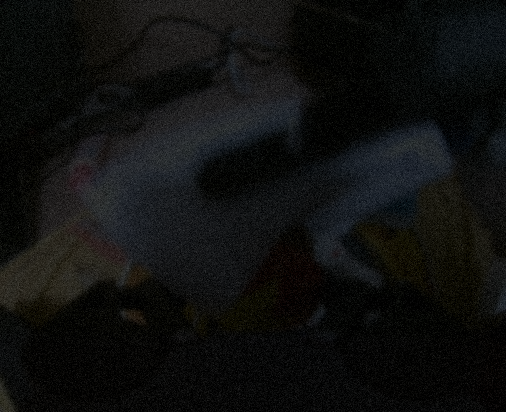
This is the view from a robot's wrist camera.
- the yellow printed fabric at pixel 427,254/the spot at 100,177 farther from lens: the spot at 100,177
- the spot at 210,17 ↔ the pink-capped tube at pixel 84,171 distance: 12.4 in
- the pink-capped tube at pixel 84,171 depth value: 7.5 in
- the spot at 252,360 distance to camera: 2.0 in
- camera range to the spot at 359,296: 3.2 in
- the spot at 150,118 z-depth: 11.1 in
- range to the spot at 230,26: 10.2 in
